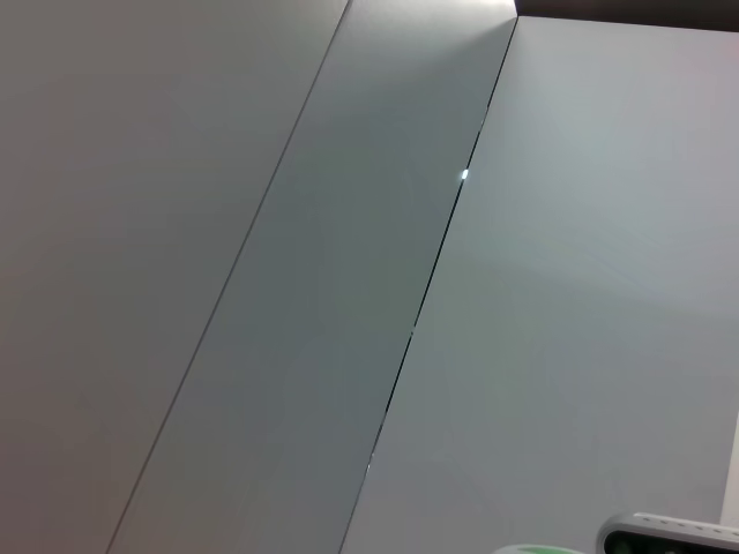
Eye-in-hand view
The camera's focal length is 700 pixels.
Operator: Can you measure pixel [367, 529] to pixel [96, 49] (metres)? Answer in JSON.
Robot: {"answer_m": 0.648}
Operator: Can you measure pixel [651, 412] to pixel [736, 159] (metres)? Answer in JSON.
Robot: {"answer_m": 0.360}
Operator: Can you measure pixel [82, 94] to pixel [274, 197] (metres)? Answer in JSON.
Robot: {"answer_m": 0.214}
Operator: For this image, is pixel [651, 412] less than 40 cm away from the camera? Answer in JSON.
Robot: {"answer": false}
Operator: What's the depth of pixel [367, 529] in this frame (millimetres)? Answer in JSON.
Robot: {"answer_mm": 869}
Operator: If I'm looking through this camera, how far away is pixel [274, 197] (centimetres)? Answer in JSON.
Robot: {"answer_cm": 62.0}
